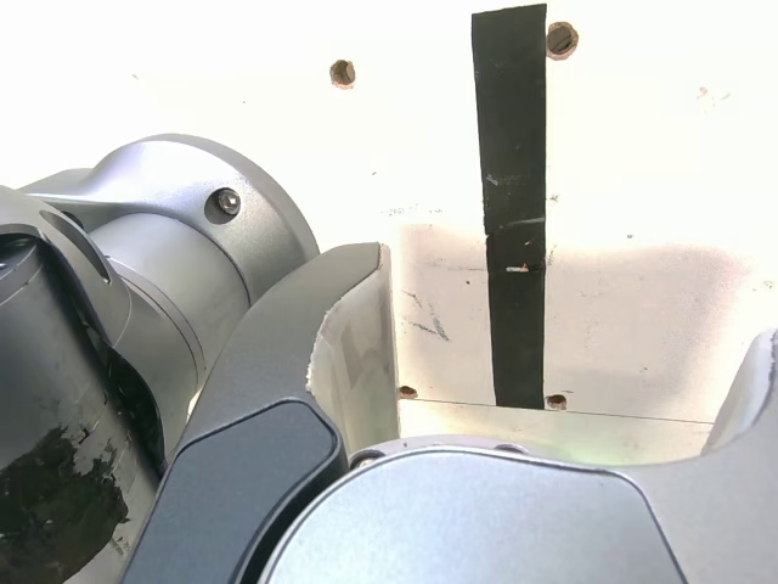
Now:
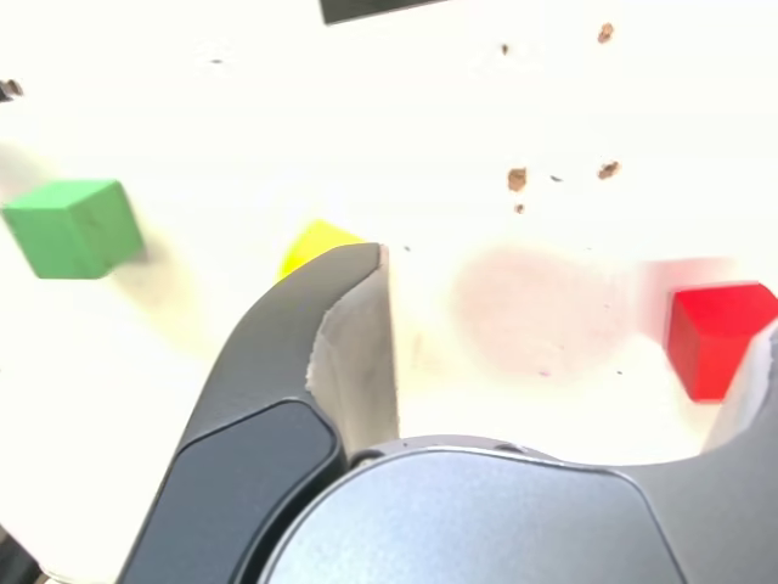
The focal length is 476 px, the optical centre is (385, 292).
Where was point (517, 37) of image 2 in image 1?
out of view
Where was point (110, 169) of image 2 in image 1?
hidden
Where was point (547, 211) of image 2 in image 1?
out of view
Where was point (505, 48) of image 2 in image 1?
out of view
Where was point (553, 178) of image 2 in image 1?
out of view
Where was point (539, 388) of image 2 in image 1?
out of view
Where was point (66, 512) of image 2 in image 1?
out of view
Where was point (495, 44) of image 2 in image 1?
out of view
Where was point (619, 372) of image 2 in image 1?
out of view
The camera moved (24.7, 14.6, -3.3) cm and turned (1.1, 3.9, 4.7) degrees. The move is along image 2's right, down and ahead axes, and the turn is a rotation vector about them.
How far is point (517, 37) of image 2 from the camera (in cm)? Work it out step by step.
Match in image 1: out of view, so can't triangulate
Depth by eye: about 19.0 cm
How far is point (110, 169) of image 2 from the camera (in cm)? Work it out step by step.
Match in image 1: hidden, so can't triangulate
Depth by eye: about 25.1 cm
